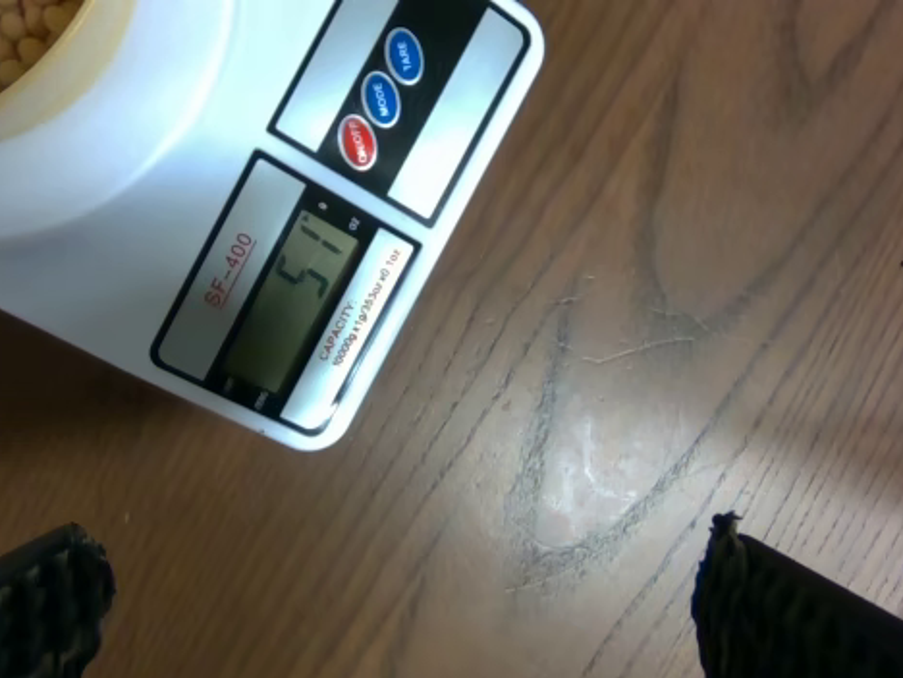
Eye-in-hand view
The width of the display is 1.9 cm.
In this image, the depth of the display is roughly 18.5 cm.
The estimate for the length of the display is 5.1 cm.
